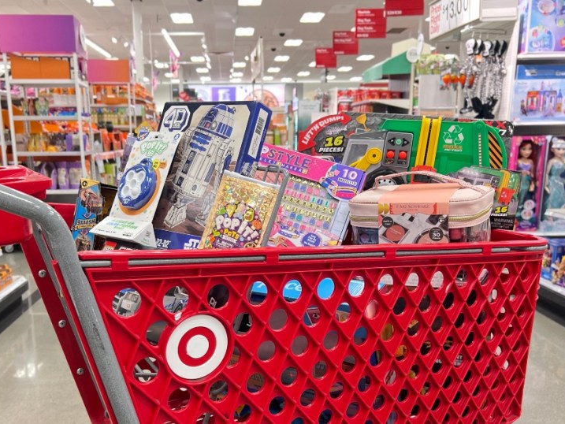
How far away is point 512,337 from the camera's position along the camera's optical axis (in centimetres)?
121

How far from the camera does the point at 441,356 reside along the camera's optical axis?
1132mm

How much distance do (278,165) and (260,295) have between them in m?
0.39

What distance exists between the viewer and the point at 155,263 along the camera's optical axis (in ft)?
2.75

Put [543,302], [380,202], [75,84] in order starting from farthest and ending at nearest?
[75,84], [543,302], [380,202]

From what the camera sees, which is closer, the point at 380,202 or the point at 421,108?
the point at 380,202

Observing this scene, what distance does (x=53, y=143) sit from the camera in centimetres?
517

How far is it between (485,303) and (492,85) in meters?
3.47

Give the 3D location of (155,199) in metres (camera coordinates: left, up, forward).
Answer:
(0.33, 0.03, 1.21)

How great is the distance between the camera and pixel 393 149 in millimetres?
1409

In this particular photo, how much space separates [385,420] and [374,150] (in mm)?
734

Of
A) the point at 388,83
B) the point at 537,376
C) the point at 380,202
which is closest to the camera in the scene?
the point at 380,202

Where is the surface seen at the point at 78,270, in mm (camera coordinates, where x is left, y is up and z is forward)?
(341, -98, 766)

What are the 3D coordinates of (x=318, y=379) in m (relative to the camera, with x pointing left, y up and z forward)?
(-0.08, -0.36, 1.03)

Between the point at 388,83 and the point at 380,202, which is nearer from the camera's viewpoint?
the point at 380,202

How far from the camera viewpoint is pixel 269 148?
140 cm

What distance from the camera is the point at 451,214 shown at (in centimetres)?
108

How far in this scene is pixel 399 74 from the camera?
8.18m

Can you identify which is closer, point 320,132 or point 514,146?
point 320,132

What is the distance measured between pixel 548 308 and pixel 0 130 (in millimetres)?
5553

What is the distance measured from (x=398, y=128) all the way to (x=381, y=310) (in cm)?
62

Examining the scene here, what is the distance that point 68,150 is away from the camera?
16.8 ft

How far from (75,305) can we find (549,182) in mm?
4557
